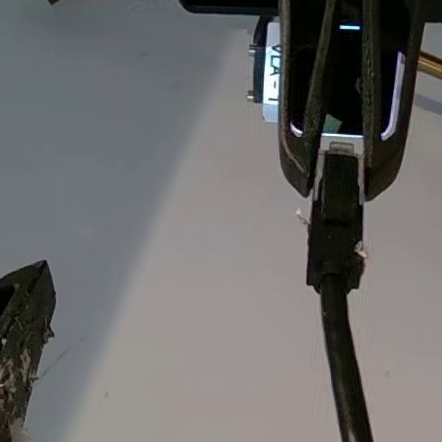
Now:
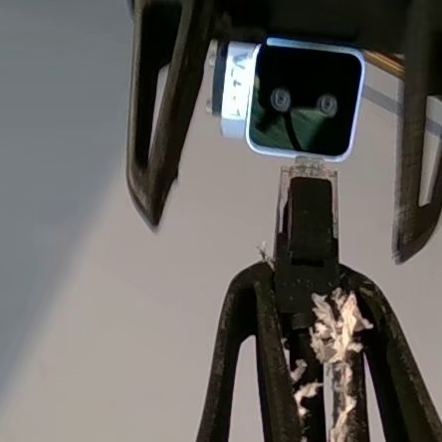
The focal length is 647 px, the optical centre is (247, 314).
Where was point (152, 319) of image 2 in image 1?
[210, 338]
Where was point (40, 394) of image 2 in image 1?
[105, 420]
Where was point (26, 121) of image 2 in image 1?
[75, 155]
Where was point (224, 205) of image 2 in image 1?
[273, 220]
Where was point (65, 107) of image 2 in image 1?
[111, 137]
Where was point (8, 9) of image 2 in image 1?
[51, 48]
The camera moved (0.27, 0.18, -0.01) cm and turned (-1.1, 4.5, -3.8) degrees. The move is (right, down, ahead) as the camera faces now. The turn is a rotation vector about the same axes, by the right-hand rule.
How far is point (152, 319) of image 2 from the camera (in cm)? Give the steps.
Match in image 1: (210, 338)
Lens distortion: small
Corrected for the turn = (210, 338) rotated by (1.1, -4.5, 3.8) degrees = (158, 321)
Parallax in x = 158 - 152 = 6 px, too small to triangulate
Estimated depth: about 38.4 cm
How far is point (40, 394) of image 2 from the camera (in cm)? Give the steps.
Match in image 1: (105, 420)
Lens distortion: small
Corrected for the turn = (105, 420) rotated by (1.1, -4.5, 3.8) degrees = (45, 398)
Parallax in x = 45 - 40 = 5 px, too small to triangulate
Estimated depth: about 34.2 cm
